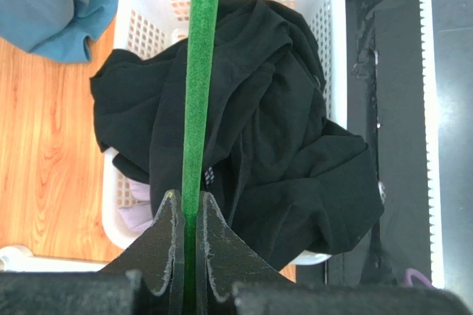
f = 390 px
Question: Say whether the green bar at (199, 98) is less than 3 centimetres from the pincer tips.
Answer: nope

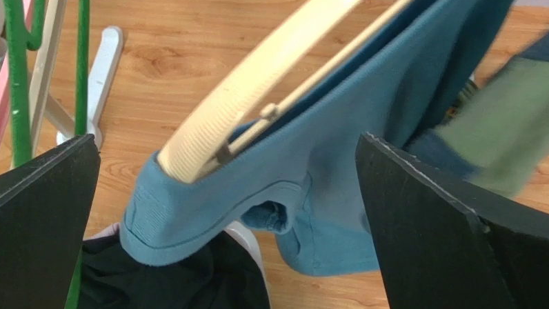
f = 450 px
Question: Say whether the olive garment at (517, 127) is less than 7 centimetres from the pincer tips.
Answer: nope

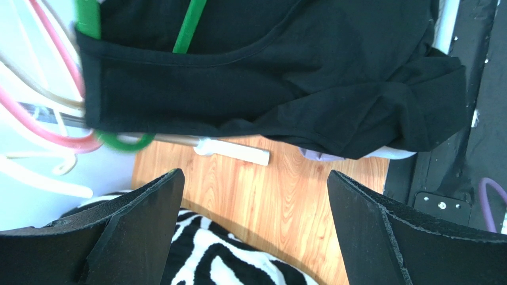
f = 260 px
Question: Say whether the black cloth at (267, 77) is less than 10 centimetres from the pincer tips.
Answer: nope

